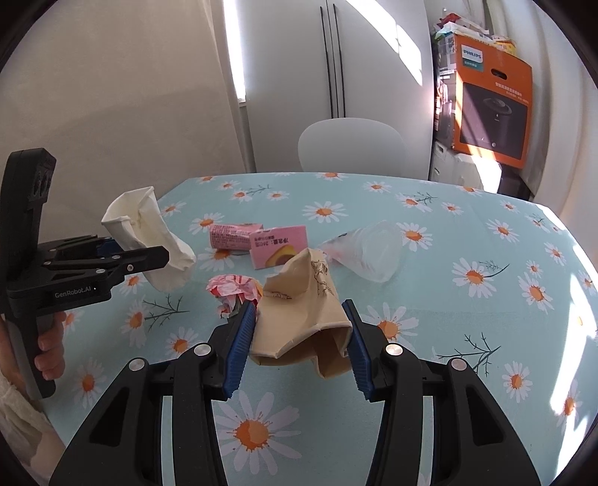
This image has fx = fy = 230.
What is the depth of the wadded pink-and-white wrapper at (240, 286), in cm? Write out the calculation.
Actual span ≈ 3.4 cm
Edge pixels: (216, 298), (255, 279)
Span in the image = √((255 − 216)² + (298 − 279)²) = 43 px
Distance = focal length × actual span ÷ span in the image = 230 × 3.4 ÷ 43 = 18.2 cm
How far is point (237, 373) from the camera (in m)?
0.08
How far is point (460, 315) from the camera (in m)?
0.17
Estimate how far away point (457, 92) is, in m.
0.56
